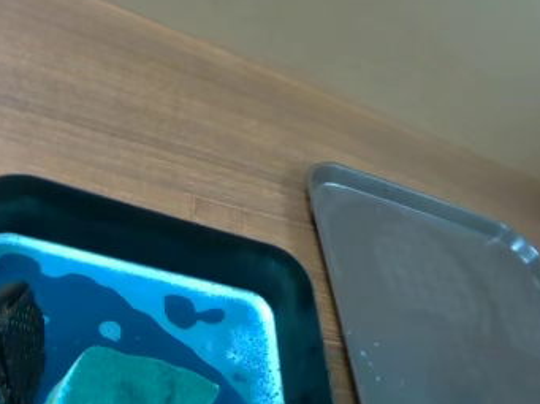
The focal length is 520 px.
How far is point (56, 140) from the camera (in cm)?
36.1
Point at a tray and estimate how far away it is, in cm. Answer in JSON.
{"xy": [162, 289], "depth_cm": 29.9}
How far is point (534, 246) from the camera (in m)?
0.567
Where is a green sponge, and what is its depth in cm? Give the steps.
Position in the image: (113, 381)
Edge pixels: (62, 378), (205, 378)
Apparent size = 205 - 62 = 143 px
True size: about 6.1 cm
Depth = focal length * true size / apparent size = 520 * 6.1 / 143 = 22.2 cm
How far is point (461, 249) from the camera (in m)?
0.512
